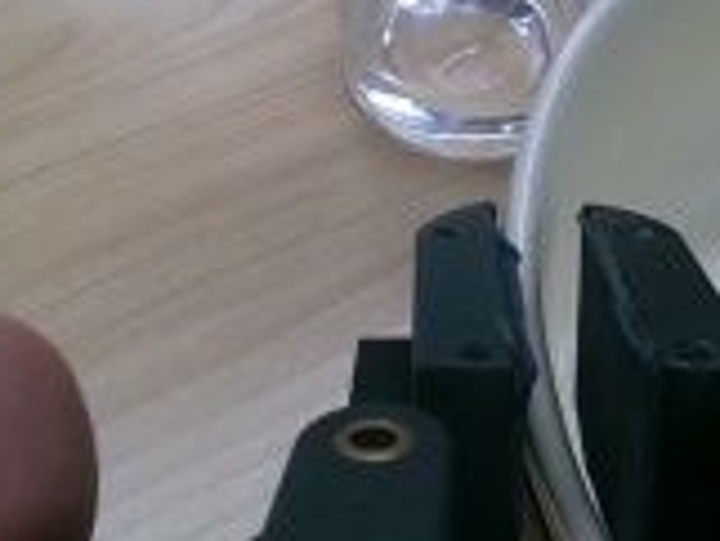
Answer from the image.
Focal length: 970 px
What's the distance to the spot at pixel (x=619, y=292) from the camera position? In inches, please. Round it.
Depth: 3 inches.

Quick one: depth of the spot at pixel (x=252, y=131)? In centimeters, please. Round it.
Roughly 24 centimeters from the viewpoint.

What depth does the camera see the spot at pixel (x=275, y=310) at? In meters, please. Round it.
It's 0.21 meters away.

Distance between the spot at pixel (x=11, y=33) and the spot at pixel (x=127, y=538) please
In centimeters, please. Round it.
Approximately 14 centimeters.

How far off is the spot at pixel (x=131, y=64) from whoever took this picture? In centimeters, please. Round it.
The depth is 25 centimeters.

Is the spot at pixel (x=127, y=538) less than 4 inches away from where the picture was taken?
No

